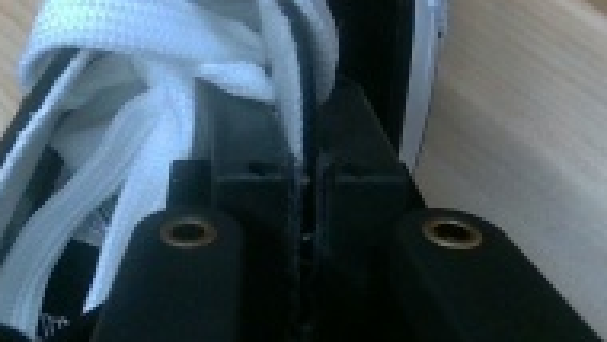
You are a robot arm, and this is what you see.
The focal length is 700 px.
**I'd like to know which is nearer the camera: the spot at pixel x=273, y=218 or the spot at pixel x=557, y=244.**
spot at pixel x=273, y=218

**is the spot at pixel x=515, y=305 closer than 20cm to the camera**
yep

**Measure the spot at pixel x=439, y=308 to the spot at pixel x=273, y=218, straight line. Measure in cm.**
2.3

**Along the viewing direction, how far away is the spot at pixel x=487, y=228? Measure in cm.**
7.8

